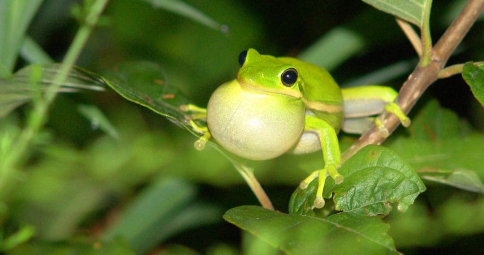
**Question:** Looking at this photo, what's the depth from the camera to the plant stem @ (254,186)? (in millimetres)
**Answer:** 180 millimetres.

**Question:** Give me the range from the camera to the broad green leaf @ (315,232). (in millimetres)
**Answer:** 150 millimetres.

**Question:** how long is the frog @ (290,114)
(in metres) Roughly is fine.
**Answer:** 0.05 metres.

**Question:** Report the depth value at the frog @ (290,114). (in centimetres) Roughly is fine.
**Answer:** 17 centimetres.

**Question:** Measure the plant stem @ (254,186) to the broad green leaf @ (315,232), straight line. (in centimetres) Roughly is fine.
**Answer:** 3 centimetres.

